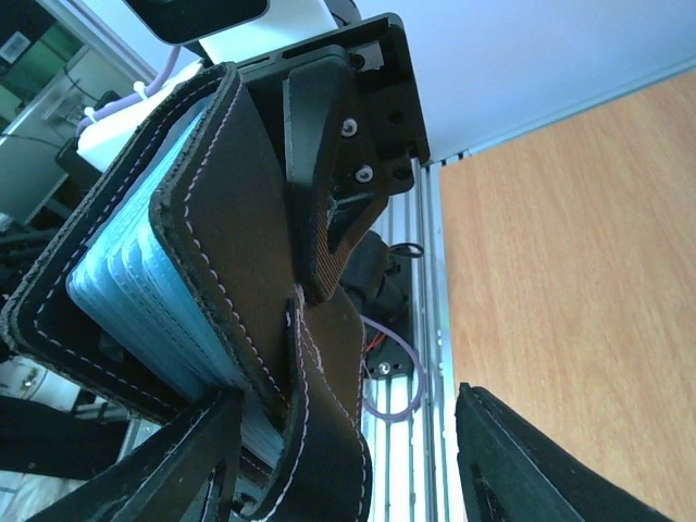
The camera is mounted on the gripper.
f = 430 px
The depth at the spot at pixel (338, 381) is 11 centimetres.
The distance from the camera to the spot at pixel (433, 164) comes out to 71 centimetres.
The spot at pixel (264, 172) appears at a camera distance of 10 centimetres.
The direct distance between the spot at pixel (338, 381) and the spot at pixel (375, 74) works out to 11 centimetres.
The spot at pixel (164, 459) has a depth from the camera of 6 centimetres.
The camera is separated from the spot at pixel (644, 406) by 38 centimetres.
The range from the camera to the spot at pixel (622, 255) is 46 centimetres.
